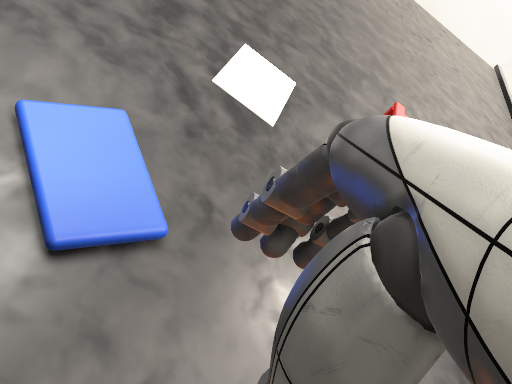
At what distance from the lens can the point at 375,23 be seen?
3.374ft

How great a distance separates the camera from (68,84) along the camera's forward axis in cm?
39.2

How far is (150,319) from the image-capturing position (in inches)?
12.01

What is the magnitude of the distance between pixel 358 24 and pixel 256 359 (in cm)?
81.9

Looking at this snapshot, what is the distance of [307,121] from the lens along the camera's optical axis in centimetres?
58.5

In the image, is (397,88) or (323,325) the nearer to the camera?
(323,325)

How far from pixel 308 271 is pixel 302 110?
20.42 inches

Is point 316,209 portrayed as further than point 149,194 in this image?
No

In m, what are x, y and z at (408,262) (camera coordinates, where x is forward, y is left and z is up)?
(0.081, -0.028, -0.013)

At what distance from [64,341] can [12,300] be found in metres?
0.04

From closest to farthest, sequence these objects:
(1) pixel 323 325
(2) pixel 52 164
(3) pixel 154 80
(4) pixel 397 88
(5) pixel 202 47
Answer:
1. (1) pixel 323 325
2. (2) pixel 52 164
3. (3) pixel 154 80
4. (5) pixel 202 47
5. (4) pixel 397 88

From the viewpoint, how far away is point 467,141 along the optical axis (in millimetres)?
91

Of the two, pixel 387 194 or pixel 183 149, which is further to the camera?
pixel 183 149

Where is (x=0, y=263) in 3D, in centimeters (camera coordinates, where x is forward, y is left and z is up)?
(27.3, 15.8, -4.4)

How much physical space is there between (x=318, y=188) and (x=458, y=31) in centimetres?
378.6

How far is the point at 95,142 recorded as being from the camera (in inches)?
13.84

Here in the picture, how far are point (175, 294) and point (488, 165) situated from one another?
28.1 cm

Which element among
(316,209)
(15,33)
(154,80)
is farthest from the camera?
(154,80)

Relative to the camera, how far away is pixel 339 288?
3.38 inches

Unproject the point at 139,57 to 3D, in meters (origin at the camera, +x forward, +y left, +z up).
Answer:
(0.470, 0.124, 0.143)

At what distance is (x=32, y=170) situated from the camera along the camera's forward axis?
1.016ft

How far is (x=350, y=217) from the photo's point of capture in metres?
0.20

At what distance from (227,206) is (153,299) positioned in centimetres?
12.4
